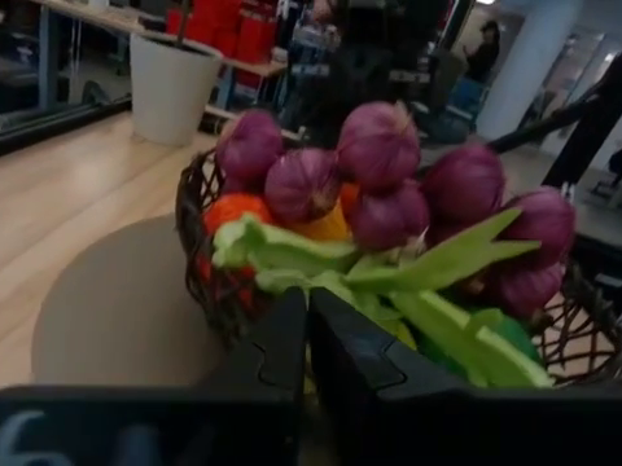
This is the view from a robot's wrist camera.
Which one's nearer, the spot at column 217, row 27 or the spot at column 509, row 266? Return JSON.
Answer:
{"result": "spot at column 509, row 266"}
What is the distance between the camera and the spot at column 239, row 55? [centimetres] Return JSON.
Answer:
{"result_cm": 209.5}
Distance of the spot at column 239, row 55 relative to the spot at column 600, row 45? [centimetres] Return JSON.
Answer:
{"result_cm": 470.4}
